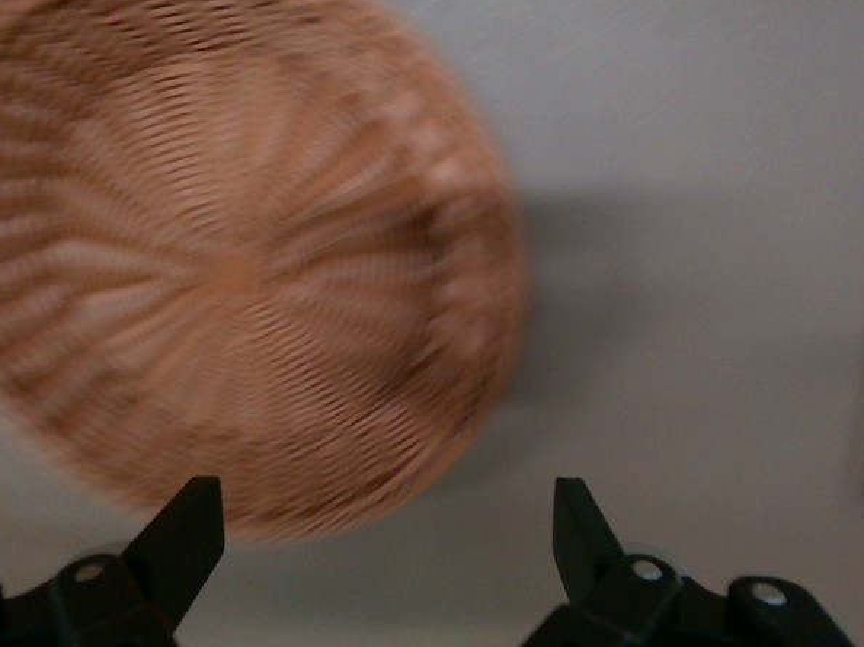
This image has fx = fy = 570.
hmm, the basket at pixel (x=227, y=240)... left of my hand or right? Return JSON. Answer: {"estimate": "left"}
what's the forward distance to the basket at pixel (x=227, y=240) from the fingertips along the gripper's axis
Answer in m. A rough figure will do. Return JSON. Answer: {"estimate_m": 0.16}
